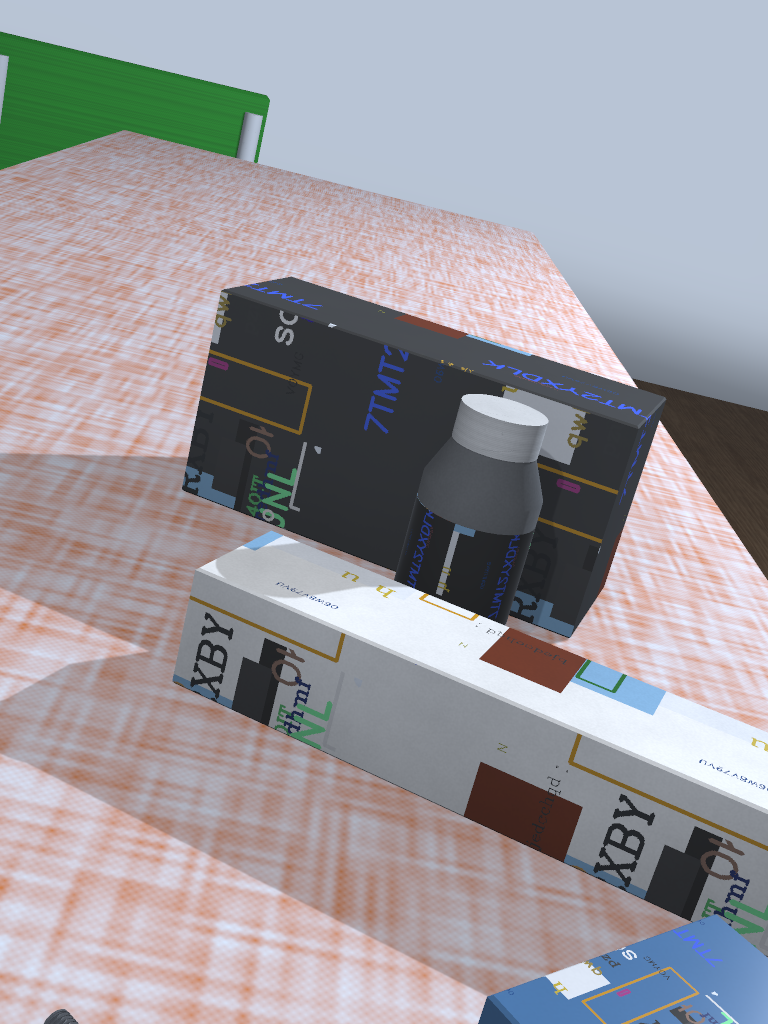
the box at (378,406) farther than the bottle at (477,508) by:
7.7 centimetres
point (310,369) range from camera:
49.7 centimetres
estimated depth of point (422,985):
28.8 centimetres
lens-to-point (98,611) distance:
41.6 centimetres
